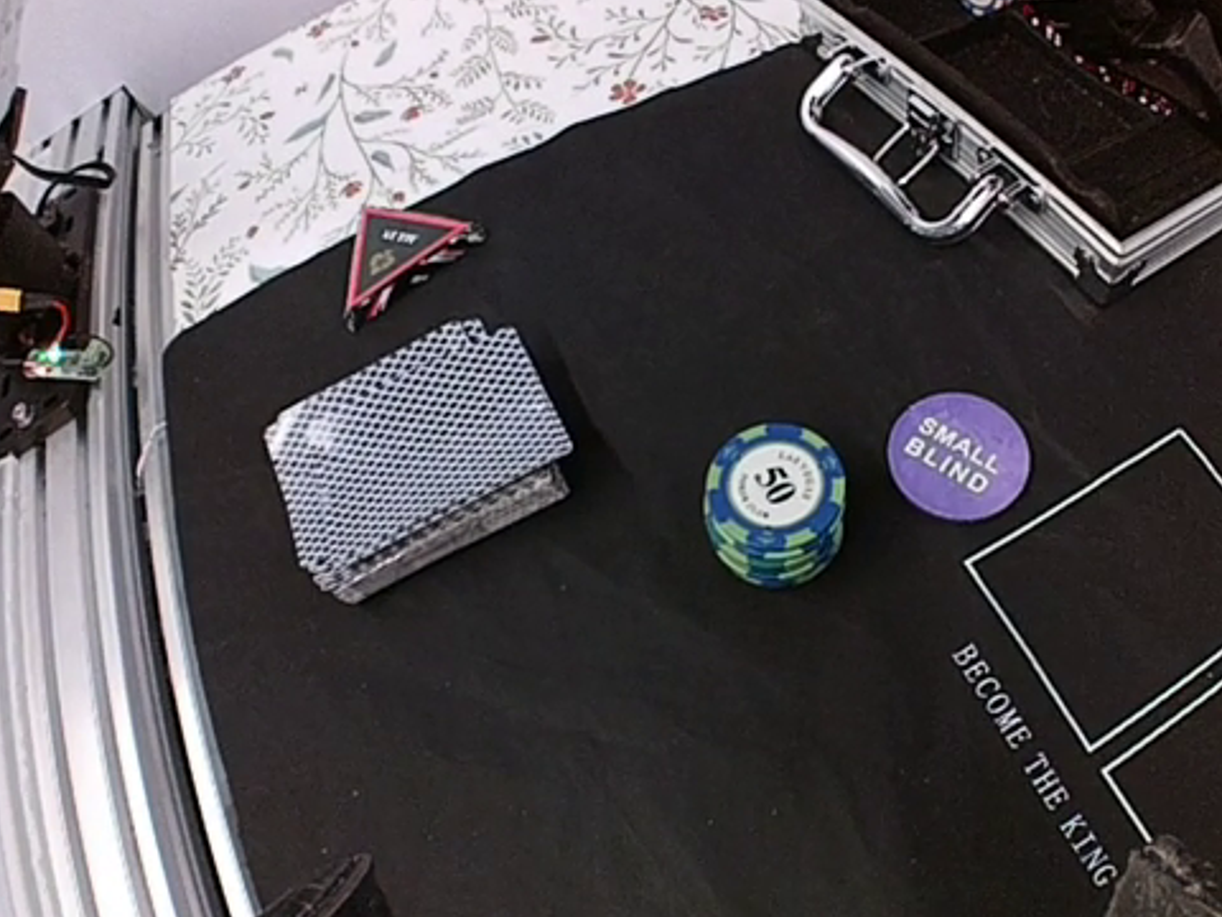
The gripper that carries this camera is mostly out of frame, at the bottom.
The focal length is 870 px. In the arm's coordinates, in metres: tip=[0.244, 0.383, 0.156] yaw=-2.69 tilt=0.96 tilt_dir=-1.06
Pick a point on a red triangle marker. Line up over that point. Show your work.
Red triangle marker: pixel (403, 261)
Where the gripper would land: (802, 909)
Offset right in the image: about -0.152 m
Offset up in the image: about 0.241 m
Image right, in the arm's axes = (cos(yaw), sin(yaw)) = (cos(-2.69), sin(-2.69)) = (-0.900, -0.436)
Image up, in the arm's axes = (-sin(yaw), cos(yaw)) = (0.436, -0.900)
Move = offset right * image right + offset up * image up = -0.152 * (-0.900, -0.436) + 0.241 * (0.436, -0.900) = (0.242, -0.151) m
Goal = tip + move = (0.244, 0.383) + (0.242, -0.151) = (0.486, 0.232) m
Distance to move = sqrt(0.242^2 + (-0.151)^2) = 0.285 m
Lined up to begin with (within 0.02 m)? 0.285 >= 0.02, so no
